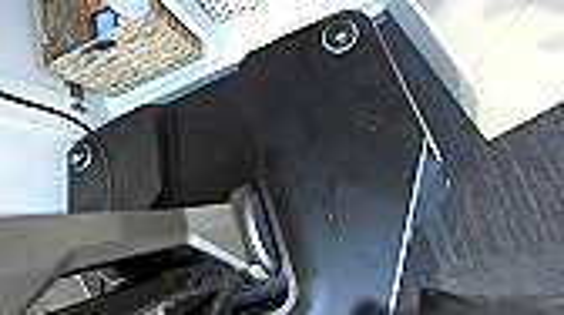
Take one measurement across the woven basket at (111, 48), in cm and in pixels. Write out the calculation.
Physical size ≈ 36.3 cm
Opposite edges: (45, 48), (199, 48)
Size in the image = 199 - 45 = 154 px
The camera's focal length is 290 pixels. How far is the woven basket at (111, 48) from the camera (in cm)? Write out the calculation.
Depth = focal length · physical size / size in the image = 290 · 36.3 / 154 = 68.4 cm
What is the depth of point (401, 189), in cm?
38.3
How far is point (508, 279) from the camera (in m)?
0.571
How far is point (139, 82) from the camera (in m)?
0.789
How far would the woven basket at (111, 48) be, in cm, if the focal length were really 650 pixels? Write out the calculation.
Depth = focal length · physical size / size in the image = 650 · 36.3 / 154 = 153.2 cm
